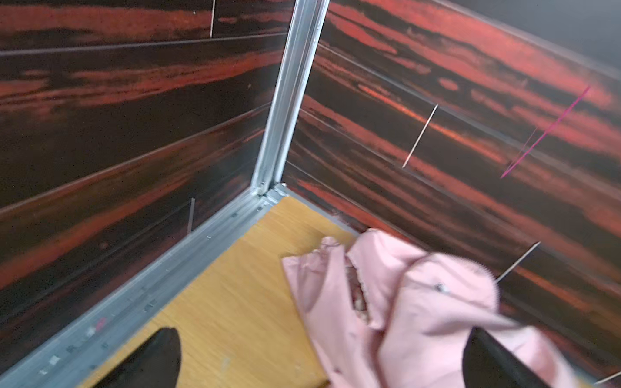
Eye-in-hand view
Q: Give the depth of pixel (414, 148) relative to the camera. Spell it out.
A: Nineteen inches.
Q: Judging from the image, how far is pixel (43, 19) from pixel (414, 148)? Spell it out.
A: Eighteen inches.
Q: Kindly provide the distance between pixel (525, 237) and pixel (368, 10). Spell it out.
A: Sixteen inches.
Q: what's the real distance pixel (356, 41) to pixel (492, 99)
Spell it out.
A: Eight inches.
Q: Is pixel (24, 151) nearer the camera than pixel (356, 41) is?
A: Yep.
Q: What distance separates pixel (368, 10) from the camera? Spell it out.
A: Seventeen inches.
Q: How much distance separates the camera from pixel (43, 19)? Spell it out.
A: Eight inches.
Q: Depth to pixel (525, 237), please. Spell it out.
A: Eighteen inches.
